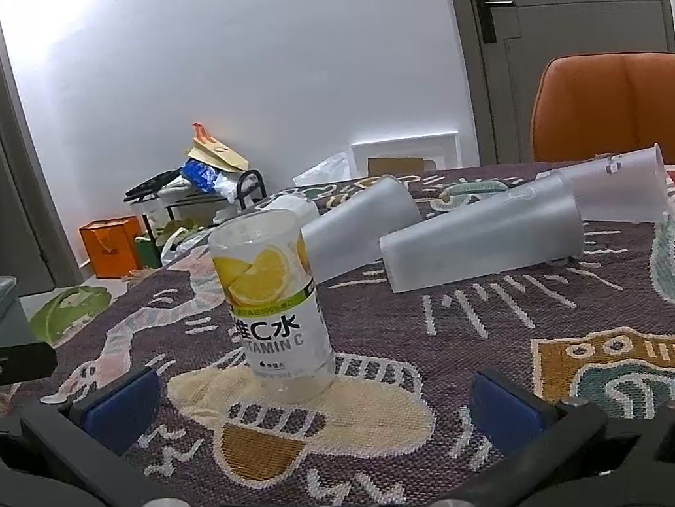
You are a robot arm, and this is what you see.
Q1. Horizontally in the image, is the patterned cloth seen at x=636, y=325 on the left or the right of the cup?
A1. right

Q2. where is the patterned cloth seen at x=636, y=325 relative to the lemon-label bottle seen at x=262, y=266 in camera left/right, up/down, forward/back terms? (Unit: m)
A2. right: 0.277, then down: 0.046, then forward: 0.012

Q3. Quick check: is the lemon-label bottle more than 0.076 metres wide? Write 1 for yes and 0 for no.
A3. 0

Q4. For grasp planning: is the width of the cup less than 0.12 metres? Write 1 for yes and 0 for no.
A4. 1

